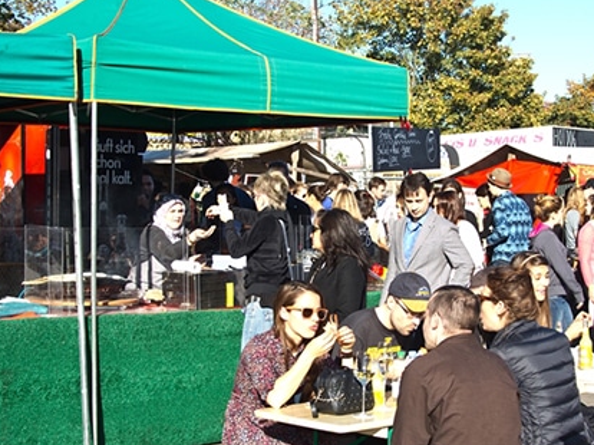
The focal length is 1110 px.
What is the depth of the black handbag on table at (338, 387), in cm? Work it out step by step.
Opposite edges: (311, 401), (373, 401)
Real size: about 28.8 cm
Size in pixels = 373 - 311 = 62 px
Distance = focal length * real size / size in pixels = 1110 * 28.8 / 62 = 515.6 cm
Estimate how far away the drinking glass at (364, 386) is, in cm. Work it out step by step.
Opposite edges: (359, 353), (368, 410)
Real size: about 28.4 cm
Size in pixels = sqrt((368 - 359)^2 + (410 - 353)^2) = 58 px
Distance = focal length * real size / size in pixels = 1110 * 28.4 / 58 = 543.5 cm
